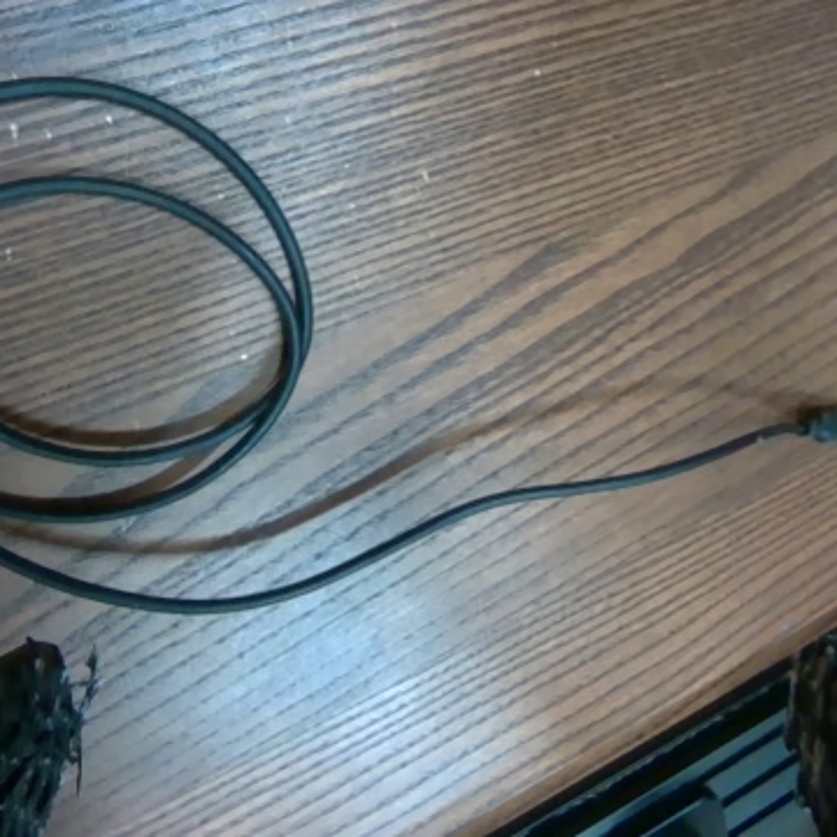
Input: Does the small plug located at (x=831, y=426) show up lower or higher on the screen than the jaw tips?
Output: In the picture, the small plug located at (x=831, y=426) appears higher than the jaw tips.
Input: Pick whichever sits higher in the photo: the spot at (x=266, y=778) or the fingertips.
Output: The fingertips are higher in the photo.
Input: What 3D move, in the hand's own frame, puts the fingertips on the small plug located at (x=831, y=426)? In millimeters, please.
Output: Move the gripper 143 mm right, 53 mm down and 179 mm forward.
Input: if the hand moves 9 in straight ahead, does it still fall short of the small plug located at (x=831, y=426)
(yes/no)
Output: No
